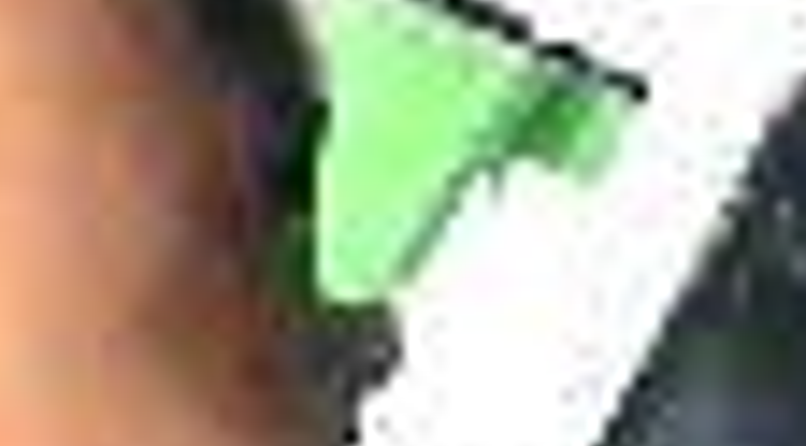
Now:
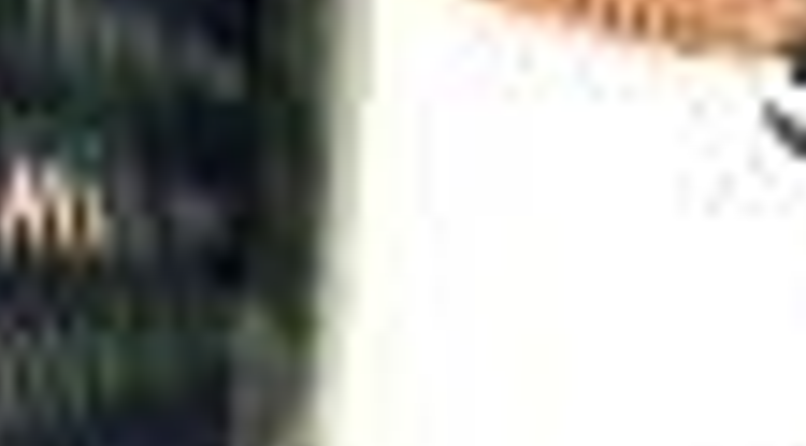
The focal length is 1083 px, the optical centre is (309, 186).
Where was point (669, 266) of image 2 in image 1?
hidden
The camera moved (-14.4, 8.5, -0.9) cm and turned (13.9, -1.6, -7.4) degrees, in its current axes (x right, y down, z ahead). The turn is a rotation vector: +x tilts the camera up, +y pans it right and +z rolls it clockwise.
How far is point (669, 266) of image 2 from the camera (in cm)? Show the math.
Match in image 1: hidden, so can't triangulate
Depth by eye ≈ 26.2 cm
